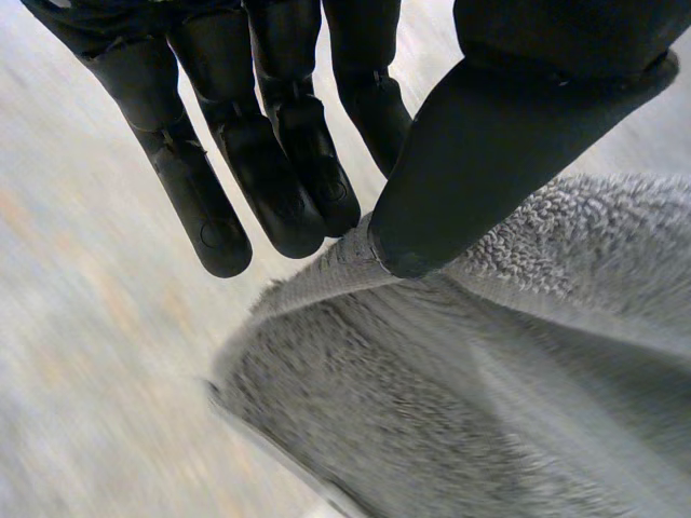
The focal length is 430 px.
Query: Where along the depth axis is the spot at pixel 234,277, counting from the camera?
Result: Approx. 55.5 cm
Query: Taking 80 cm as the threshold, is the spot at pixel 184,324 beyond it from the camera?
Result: No
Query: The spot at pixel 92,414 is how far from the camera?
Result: Approx. 47.6 cm
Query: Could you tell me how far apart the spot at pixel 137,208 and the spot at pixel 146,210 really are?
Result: Approx. 1.0 cm
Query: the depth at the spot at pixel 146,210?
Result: Approx. 53.3 cm
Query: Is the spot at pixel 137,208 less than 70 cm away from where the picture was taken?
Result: Yes
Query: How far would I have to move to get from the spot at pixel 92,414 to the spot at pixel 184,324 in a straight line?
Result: Approx. 13.8 cm
